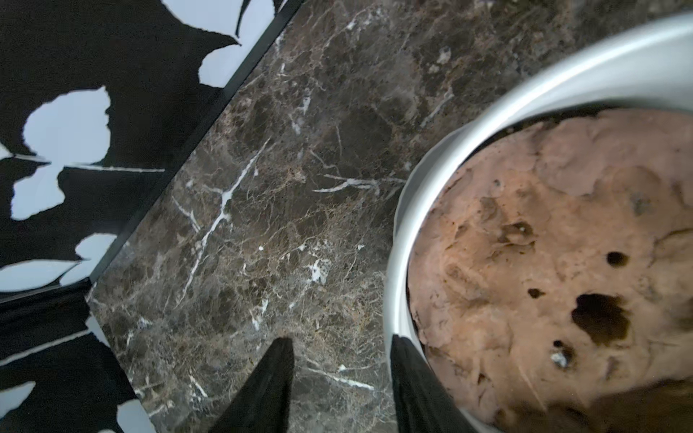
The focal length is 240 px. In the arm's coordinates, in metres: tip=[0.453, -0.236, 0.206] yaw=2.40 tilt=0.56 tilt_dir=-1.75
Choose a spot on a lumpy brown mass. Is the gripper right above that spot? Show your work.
Lumpy brown mass: at (552, 259)
Where the gripper would land: (393, 257)
Offset right in the image ~ 0.096 m
Offset up in the image ~ 0.026 m
Image right, in the arm's axes = (cos(yaw), sin(yaw)) = (cos(2.40), sin(2.40)) = (-0.737, 0.675)
Image up, in the arm's axes = (-sin(yaw), cos(yaw)) = (-0.675, -0.737)
Move = offset right * image right + offset up * image up = 0.096 * (-0.737, 0.675) + 0.026 * (-0.675, -0.737) = (-0.088, 0.046) m
Target = tip + move = (0.453, -0.236) + (-0.088, 0.046) = (0.365, -0.190) m
Length of the move = sqrt((-0.088)**2 + 0.046**2) = 0.099 m
Lined up (within 0.02 m)? 0.099 >= 0.02, so no
